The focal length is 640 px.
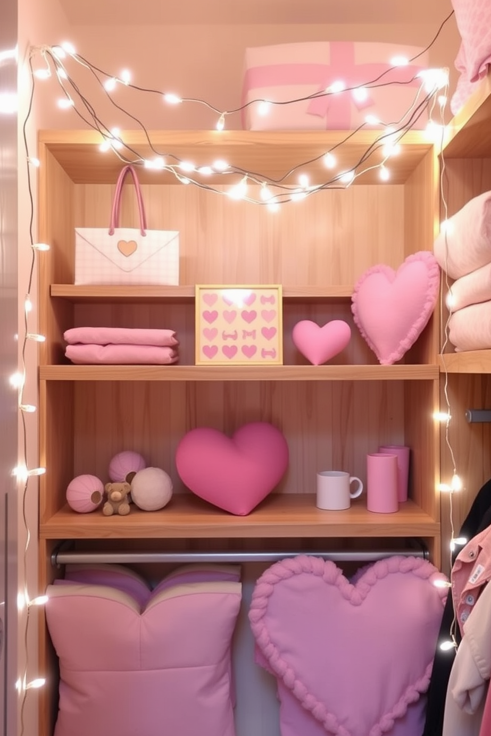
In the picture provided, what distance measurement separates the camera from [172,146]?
1683mm

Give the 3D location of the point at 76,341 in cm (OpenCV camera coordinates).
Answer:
(-45, -7, 169)

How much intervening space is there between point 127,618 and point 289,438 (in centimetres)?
69

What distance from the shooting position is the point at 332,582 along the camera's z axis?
166 centimetres

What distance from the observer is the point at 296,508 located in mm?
1788

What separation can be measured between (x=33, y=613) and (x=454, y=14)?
2077 mm

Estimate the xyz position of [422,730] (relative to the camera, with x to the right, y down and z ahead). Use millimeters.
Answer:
(448, 921, 1627)

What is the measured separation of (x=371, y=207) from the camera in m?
1.96

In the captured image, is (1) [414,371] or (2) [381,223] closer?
(1) [414,371]

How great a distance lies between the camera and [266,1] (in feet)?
6.24

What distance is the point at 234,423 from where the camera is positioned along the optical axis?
1.96m

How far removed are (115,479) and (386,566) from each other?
0.79 metres

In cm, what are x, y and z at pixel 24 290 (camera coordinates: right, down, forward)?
(-54, -19, 157)

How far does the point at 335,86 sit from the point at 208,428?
97 centimetres

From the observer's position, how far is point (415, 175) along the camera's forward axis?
1.84 metres

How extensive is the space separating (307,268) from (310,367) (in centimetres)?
44

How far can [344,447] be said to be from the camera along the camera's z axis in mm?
1970

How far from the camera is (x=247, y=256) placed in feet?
6.46

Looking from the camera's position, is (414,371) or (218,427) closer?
(414,371)

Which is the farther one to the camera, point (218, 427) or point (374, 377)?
point (218, 427)

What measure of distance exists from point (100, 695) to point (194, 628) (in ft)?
0.95
